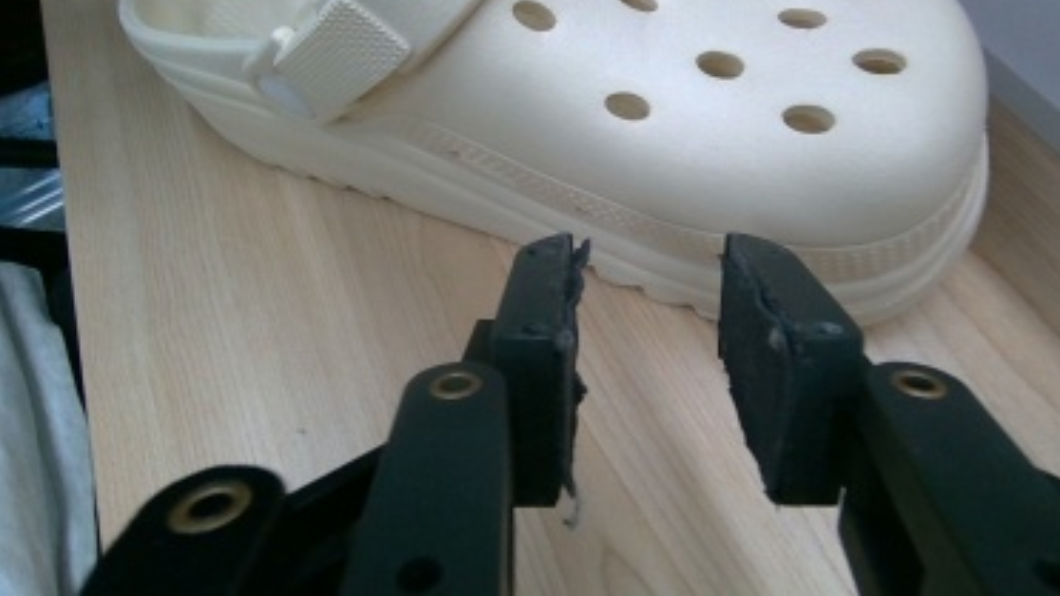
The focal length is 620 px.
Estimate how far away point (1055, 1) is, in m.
0.19
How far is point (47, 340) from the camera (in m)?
0.21
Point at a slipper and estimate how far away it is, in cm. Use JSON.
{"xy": [648, 81], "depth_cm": 14.9}
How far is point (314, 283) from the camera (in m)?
0.20
